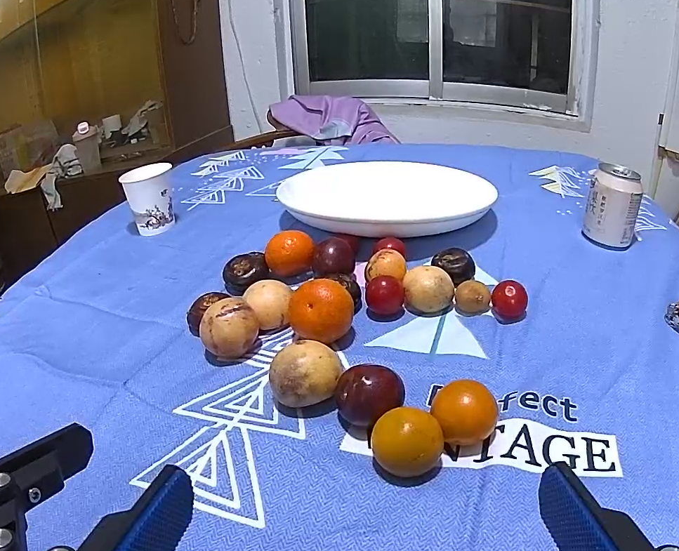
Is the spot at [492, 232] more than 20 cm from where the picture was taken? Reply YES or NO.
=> YES
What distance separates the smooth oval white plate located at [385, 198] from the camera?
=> Roughly 55.3 cm
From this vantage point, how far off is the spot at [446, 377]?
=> Roughly 27.6 cm
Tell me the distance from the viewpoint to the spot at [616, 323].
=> Roughly 31.3 cm
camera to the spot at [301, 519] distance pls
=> Roughly 19.2 cm
